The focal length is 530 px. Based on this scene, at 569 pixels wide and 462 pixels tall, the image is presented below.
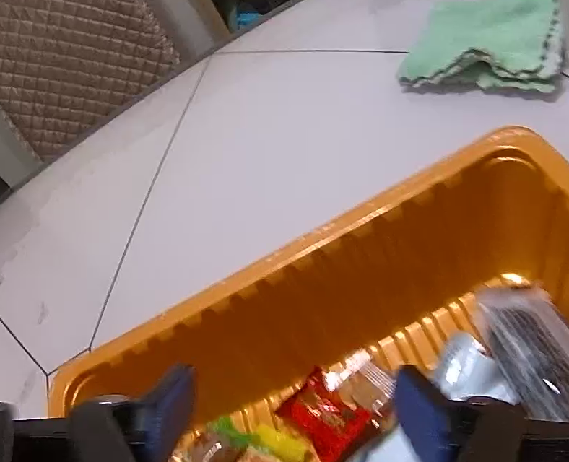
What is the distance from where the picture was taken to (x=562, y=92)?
33.3 centimetres

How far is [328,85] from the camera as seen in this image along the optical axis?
46.1cm

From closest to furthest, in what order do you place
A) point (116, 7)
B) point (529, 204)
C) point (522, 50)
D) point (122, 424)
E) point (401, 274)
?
point (122, 424)
point (529, 204)
point (401, 274)
point (522, 50)
point (116, 7)

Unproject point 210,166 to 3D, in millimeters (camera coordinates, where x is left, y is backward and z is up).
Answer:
(63, -456, 55)

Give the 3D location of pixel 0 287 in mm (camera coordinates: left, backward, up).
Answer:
(291, -496, -56)

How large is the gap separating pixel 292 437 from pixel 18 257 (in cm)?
39.7

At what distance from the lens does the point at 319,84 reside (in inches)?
18.51

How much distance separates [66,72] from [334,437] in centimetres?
112.4

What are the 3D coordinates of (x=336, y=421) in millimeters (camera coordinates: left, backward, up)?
(-24, -236, -87)

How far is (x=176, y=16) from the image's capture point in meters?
1.356

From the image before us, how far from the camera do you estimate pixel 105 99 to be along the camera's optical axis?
1177 millimetres

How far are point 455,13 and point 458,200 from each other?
24.8 centimetres

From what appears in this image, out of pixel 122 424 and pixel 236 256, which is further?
pixel 236 256

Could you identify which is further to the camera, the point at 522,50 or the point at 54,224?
the point at 54,224

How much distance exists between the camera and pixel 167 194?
459mm

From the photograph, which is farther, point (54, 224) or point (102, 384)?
point (54, 224)

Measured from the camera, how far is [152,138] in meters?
0.544

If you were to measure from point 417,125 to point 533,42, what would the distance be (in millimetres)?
107

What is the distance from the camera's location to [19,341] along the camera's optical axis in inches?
16.51

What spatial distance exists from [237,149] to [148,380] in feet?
0.802

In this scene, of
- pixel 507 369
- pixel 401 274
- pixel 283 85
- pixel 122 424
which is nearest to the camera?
pixel 122 424

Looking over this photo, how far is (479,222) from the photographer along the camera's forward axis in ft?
0.813

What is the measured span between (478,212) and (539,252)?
3.6 cm
